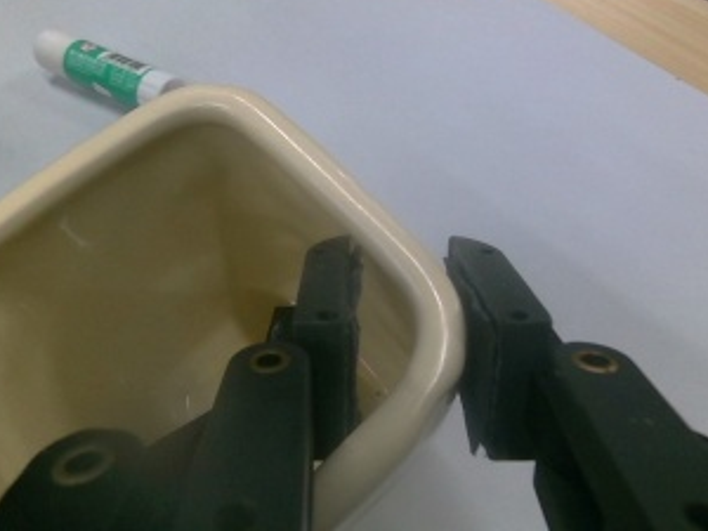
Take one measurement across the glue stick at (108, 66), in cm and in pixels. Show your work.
Real span ≈ 2.4 cm
Edges: (99, 91), (114, 52)
Span in pixels = √((114 − 99)² + (91 − 52)²) = 42 px
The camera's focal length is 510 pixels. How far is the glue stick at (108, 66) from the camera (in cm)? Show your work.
Depth = focal length × real span / span in pixels = 510 × 2.4 / 42 = 29.1 cm
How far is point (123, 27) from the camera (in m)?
0.335
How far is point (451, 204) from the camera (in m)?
0.248
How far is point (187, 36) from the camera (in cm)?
32.4
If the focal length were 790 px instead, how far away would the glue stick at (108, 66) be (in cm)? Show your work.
Depth = focal length × real span / span in pixels = 790 × 2.4 / 42 = 45.1 cm
